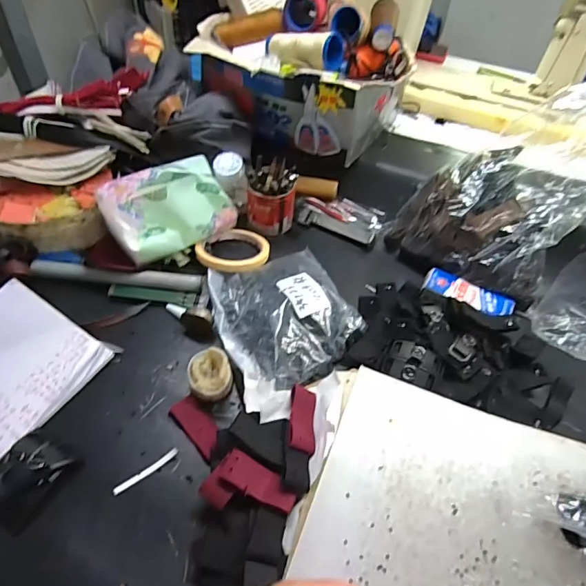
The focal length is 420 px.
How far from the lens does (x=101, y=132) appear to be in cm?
54.3

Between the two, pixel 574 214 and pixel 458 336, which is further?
pixel 574 214

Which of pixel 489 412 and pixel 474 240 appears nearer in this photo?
pixel 489 412

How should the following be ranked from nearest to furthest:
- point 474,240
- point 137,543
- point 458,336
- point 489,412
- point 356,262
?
1. point 137,543
2. point 489,412
3. point 458,336
4. point 474,240
5. point 356,262

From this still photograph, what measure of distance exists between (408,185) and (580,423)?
35.5 cm

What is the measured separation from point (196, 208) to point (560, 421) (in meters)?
0.470

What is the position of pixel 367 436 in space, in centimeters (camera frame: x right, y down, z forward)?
(6.5, 12.6, 36.6)

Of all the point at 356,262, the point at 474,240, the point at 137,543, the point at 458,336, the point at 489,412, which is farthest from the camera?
the point at 356,262

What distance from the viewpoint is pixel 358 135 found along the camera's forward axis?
55.6 cm

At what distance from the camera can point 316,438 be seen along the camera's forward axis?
1.265 ft

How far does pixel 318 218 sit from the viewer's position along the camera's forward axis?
0.607m

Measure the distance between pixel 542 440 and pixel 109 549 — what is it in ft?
1.268

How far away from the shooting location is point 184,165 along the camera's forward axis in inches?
20.74

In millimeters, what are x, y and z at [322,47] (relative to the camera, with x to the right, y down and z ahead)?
(36, -299, 510)

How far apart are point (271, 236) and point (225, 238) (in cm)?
6.3

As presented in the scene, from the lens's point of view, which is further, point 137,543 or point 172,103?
point 172,103

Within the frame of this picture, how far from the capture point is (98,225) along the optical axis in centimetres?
53.7

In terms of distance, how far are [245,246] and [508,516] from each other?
42.3cm

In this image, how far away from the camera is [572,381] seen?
464 millimetres

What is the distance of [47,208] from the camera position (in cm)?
52.5

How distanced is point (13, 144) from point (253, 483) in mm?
536

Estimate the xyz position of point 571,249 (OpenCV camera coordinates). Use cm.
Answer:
(36.6, -5.8, 55.1)

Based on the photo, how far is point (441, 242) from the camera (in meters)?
0.533
